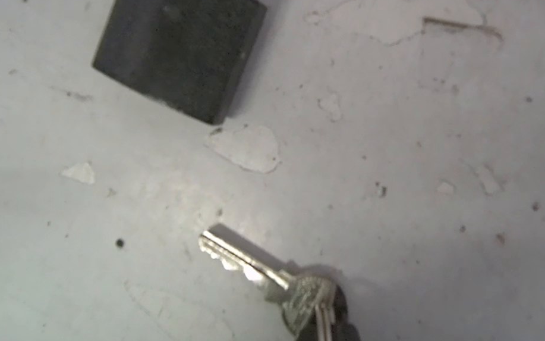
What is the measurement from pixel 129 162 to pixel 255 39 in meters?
0.045

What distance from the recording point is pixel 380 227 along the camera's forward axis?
0.313ft

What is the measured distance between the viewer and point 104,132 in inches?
4.32

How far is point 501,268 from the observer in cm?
9.0

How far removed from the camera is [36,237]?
11.9 centimetres

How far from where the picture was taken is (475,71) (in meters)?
0.084

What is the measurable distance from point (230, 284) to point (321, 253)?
0.081ft

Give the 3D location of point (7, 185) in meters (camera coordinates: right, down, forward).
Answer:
(-0.070, 0.003, 0.119)

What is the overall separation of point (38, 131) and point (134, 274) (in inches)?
1.71

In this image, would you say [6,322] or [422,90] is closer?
[422,90]

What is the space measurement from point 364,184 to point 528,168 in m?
0.037

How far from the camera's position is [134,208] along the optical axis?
4.37 inches

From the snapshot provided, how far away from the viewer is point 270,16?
9.4cm

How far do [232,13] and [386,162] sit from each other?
0.047 metres

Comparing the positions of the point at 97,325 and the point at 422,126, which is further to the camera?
the point at 97,325

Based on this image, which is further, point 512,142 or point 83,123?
point 83,123

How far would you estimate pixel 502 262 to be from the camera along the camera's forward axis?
89 millimetres

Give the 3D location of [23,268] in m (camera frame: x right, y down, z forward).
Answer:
(-0.066, 0.024, 0.122)

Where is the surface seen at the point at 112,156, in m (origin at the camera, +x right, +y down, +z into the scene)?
(-0.041, -0.004, 0.110)

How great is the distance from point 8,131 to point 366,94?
96mm

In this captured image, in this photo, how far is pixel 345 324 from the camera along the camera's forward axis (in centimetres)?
9.5
